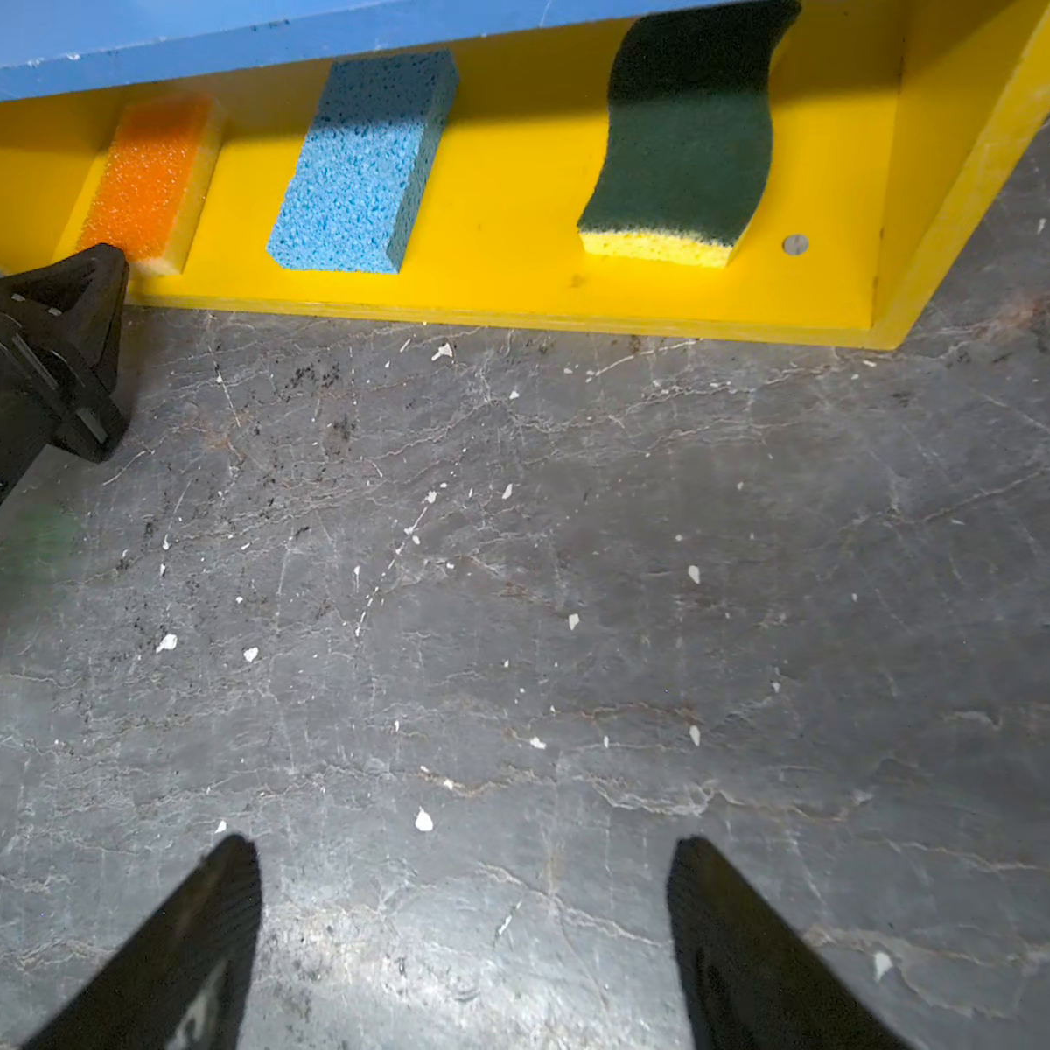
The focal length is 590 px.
Horizontal centring requires the orange sponge @ (160, 165) to move toward the right.
Which way the blue sponge @ (370, 147) moves to reach the orange sponge @ (160, 165), left or right in the image: left.
